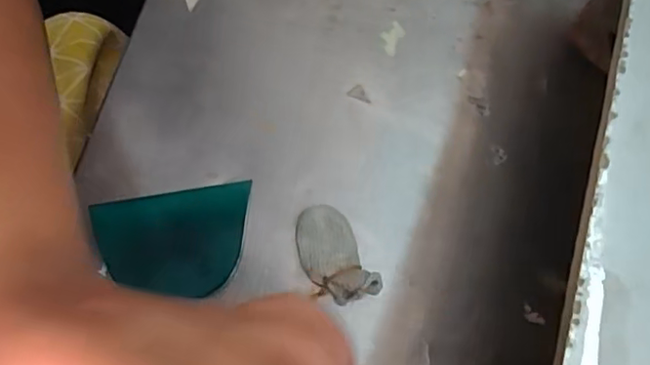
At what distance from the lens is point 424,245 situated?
31.2 cm

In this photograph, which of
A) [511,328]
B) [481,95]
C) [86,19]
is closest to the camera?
[511,328]

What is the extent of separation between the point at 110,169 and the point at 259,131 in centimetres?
8.4

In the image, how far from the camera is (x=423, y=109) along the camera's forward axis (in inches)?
12.89

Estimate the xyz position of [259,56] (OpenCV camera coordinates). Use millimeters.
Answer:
(-39, -74, 340)

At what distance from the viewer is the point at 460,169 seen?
32.1cm

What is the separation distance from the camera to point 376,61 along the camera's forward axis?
339mm

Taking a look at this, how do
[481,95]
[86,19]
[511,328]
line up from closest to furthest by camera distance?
1. [511,328]
2. [481,95]
3. [86,19]

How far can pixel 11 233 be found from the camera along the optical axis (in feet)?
0.710

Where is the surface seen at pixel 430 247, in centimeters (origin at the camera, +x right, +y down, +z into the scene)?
(5.7, 3.5, 31.2)

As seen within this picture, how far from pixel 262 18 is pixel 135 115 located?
95 millimetres

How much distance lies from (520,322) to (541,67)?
0.145 metres

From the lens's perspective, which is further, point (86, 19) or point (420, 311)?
point (86, 19)

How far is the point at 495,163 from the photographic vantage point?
0.323m

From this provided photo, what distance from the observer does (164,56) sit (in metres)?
0.334

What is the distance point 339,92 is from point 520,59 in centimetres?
10.8

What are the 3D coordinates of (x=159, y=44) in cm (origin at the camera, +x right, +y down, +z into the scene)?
(-9.7, -8.1, 33.7)

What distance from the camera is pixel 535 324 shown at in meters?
0.300

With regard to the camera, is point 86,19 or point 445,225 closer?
point 445,225

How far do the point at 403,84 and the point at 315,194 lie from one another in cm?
8.2

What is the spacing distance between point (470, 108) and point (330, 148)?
84 millimetres

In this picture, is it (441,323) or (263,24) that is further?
(263,24)

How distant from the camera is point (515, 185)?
1.049 feet
